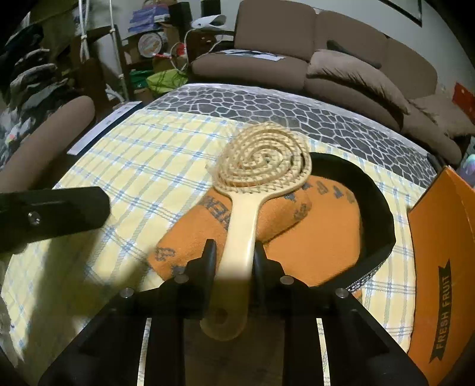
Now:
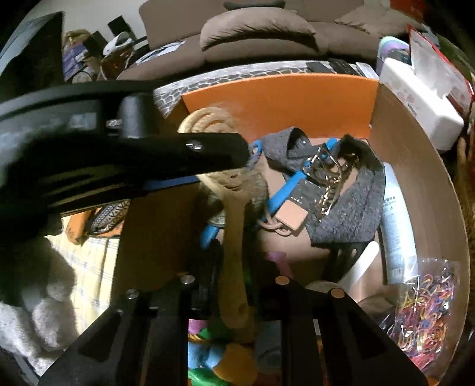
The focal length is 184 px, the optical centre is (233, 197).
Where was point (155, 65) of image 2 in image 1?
[253, 65]
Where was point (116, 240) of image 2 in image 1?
hidden
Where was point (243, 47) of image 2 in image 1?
[347, 95]
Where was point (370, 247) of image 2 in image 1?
out of view
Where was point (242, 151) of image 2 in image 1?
moved
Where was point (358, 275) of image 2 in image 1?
out of view
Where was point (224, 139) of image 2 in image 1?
moved
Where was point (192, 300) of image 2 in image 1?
on the gripper
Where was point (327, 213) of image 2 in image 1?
out of view
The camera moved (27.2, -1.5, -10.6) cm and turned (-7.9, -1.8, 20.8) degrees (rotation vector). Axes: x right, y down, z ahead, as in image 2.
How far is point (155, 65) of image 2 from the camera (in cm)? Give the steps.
Match in image 1: (253, 65)
Lens distortion: too large to triangulate
Depth ≈ 71.9 cm
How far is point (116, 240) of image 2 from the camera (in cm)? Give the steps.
Match in image 1: hidden, so can't triangulate
Depth ≈ 22.0 cm
